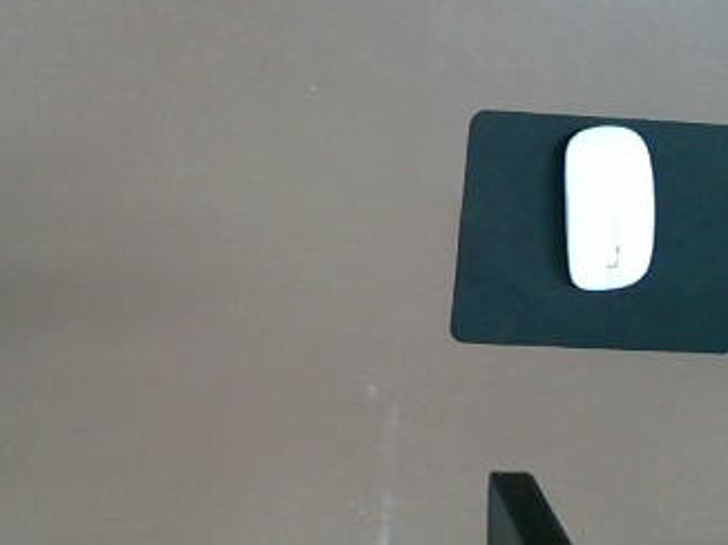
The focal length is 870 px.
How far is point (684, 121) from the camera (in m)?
0.578
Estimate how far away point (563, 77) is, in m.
0.570
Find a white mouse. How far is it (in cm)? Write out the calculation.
Location: (608, 159)
Edge pixels: (609, 126), (609, 289)
Apparent size = 289 - 126 = 163 px
Actual size: about 10.8 cm
Distance from the camera = focal length * actual size / apparent size = 870 * 10.8 / 163 = 57.6 cm
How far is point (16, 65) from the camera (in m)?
0.557
